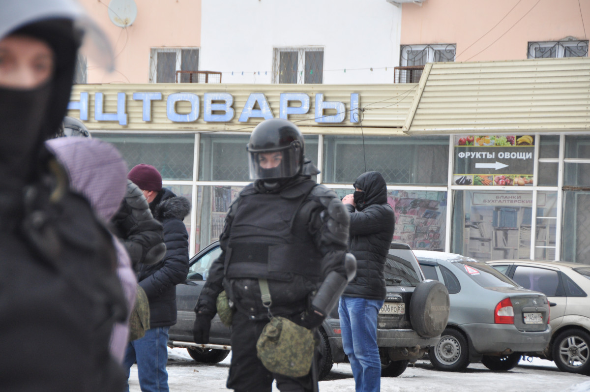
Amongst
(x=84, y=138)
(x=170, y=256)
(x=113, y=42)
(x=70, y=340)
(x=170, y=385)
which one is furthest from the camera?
(x=170, y=385)

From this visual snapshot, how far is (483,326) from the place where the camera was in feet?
59.6

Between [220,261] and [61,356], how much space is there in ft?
21.3

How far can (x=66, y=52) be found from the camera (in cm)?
239

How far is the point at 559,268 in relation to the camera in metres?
20.4

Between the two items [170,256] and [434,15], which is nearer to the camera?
[170,256]

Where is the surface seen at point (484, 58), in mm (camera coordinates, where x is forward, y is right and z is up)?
(29875, 4008, 2908)

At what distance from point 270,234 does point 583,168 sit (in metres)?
20.2

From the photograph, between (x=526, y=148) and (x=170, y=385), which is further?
(x=526, y=148)

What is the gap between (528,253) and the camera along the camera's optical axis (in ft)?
91.5

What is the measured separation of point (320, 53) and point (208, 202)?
425cm

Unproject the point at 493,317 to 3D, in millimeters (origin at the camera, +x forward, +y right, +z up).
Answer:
(18125, 2551, -1568)

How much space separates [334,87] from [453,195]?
10.9 feet

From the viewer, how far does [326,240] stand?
785 centimetres

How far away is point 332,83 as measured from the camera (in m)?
31.3

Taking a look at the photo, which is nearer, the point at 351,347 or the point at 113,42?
the point at 113,42

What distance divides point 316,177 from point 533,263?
9810 mm

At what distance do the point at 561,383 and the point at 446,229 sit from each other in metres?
12.3

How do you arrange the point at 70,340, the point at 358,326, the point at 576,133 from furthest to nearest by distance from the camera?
1. the point at 576,133
2. the point at 358,326
3. the point at 70,340

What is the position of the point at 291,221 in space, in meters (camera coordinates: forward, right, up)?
(8.00, -0.02, -0.14)

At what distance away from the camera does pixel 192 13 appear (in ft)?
111

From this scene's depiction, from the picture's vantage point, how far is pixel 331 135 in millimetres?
30156

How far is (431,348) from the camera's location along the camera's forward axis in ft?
61.5
